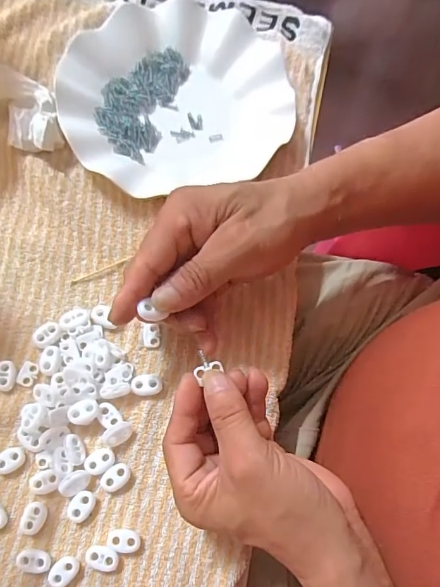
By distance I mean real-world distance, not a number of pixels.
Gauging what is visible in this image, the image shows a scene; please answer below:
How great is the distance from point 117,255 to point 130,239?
0.81 inches

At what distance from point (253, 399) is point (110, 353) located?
112 mm

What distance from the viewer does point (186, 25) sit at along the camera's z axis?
1.465 feet

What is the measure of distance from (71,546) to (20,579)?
0.130 ft

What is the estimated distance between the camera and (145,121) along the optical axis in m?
0.403

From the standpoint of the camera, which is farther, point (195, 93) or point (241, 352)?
point (195, 93)

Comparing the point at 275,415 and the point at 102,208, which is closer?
the point at 275,415

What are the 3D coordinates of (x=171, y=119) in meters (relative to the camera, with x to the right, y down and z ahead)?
(-0.045, -0.132, 0.409)

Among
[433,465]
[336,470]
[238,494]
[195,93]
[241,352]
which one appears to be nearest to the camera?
[238,494]

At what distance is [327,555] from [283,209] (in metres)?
0.198

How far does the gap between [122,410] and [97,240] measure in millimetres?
137

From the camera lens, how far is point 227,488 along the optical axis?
21.3cm

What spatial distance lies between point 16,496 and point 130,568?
0.095 meters

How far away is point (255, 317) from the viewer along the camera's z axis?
339 millimetres

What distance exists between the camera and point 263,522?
20.0 cm

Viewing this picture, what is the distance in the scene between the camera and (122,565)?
9.50 inches

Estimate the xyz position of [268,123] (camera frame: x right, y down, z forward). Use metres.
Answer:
(0.035, -0.126, 0.408)

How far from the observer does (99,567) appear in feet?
0.777

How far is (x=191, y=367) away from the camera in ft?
1.026

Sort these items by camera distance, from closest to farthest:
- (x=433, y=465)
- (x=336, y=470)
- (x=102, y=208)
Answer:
(x=433, y=465) < (x=336, y=470) < (x=102, y=208)

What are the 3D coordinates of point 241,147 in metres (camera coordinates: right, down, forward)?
(0.014, -0.109, 0.406)

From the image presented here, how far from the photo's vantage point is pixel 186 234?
27.4cm
